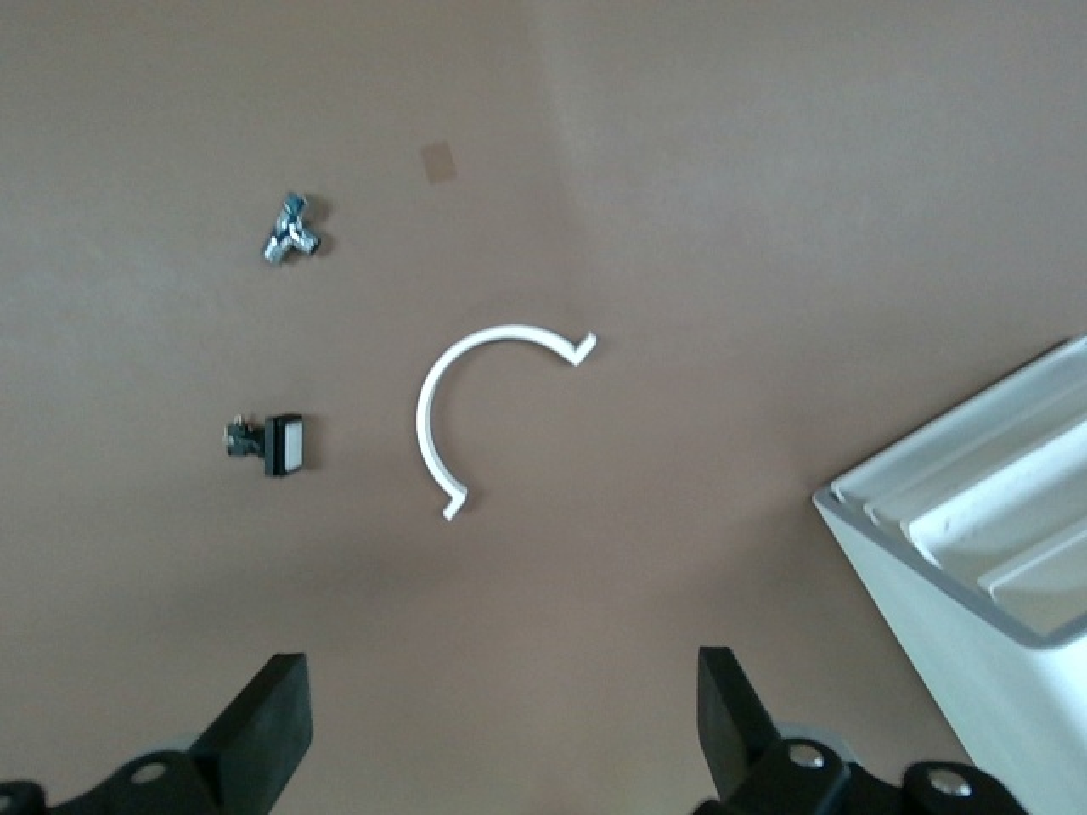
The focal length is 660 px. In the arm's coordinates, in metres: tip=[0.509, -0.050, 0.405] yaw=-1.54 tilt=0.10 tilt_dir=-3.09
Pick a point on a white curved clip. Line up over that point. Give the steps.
White curved clip: pixel (534, 335)
Going straight down, the gripper lands at: (535, 396)
Error right in the image ≈ 0.000 m
Error up in the image ≈ 0.053 m
Image right, in the arm's axes = (cos(yaw), sin(yaw)) = (cos(-1.54), sin(-1.54)) = (0.031, -1.000)
Image up, in the arm's axes = (-sin(yaw), cos(yaw)) = (1.000, 0.031)
Move = error right × image right + error up × image up = 0.000 × (0.031, -1.000) + 0.053 × (1.000, 0.031) = (0.053, 0.002) m
New position = tip + move = (0.509, -0.050) + (0.053, 0.002) = (0.562, -0.048) m
Distance to move = √(0.053² + 0.002²) = 0.053 m
Already lined up (within 0.02 m)? 0.053 ≥ 0.02, so no
